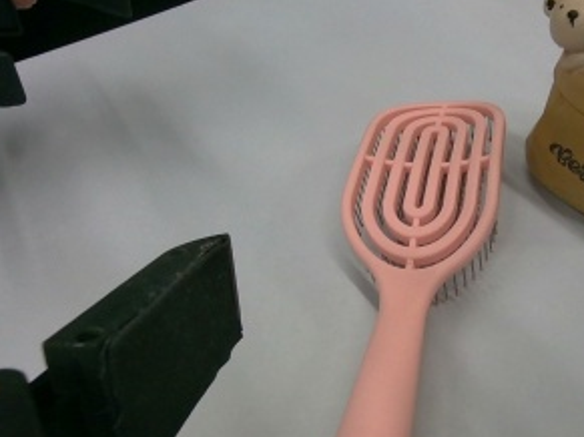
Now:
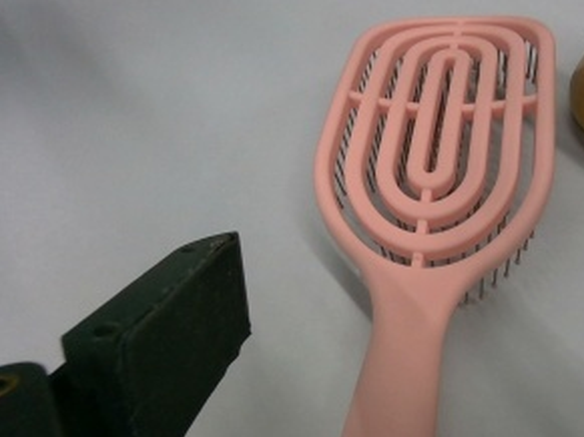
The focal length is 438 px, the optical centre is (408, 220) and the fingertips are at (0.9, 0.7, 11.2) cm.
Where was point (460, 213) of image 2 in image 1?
[438, 233]
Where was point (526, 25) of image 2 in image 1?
[487, 107]
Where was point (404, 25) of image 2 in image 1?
[405, 108]
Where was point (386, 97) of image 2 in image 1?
[390, 158]
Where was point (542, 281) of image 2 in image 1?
[503, 285]
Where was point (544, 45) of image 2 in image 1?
[497, 121]
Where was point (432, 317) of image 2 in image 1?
[419, 302]
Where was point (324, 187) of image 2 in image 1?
[347, 216]
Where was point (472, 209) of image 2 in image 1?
[446, 230]
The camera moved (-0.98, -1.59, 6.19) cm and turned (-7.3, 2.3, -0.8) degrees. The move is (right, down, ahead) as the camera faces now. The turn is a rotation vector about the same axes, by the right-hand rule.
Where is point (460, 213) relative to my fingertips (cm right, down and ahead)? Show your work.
Same point in image 1: (438, 233)
Lens distortion: small
Without the rotation = (438, 233) rotated by (7.3, -2.3, 0.8) degrees = (421, 177)
Disparity in x = 421 - 460 = -39 px
Pixels from centre = 421 - 408 = 13 px
Depth = (focal length · move right - pixels from centre · move ahead) / disparity = (438 · (-0.98) - 13 · 6.19) / (-39) = (-429.24 - 80.47) / (-39) = -509.71 / (-39) = 13.1 cm
Right of the camera = (x - centre x) · depth / focal length = (460 - 408) · 13.1 / 438 = 1.6 cm
Down from the camera = (y - centre y) · depth / focal length = (213 - 220) · 13.1 / 438 = -0.2 cm
Offset = (right, down, depth) - fingertips = (1.6, -0.2, 13.1) - (0.9, 0.7, 11.2) = (0.7, -0.9, 1.9) cm
Would closing now pinch that exact spot? no
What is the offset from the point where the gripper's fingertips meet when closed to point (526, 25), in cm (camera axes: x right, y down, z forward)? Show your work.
Same point in image 1: (487, 107)
Lens distortion: small
Without the rotation = (487, 107) rotated by (7.3, -2.3, 0.8) degrees = (474, 47)
Disparity in x = 474 - 526 = -52 px
Pixels from centre = 474 - 408 = 66 px
Depth = (focal length · move right - pixels from centre · move ahead) / disparity = (438 · (-0.98) - 66 · 6.19) / (-52) = (-429.24 - 408.54) / (-52) = -837.78 / (-52) = 16.1 cm
Right of the camera = (x - centre x) · depth / focal length = (526 - 408) · 16.1 / 438 = 4.3 cm
Down from the camera = (y - centre y) · depth / focal length = (25 - 220) · 16.1 / 438 = -7.2 cm
Offset = (right, down, depth) - fingertips = (4.3, -7.2, 16.1) - (0.9, 0.7, 11.2) = (3.4, -7.9, 4.9) cm
Would closing now pinch that exact spot? no
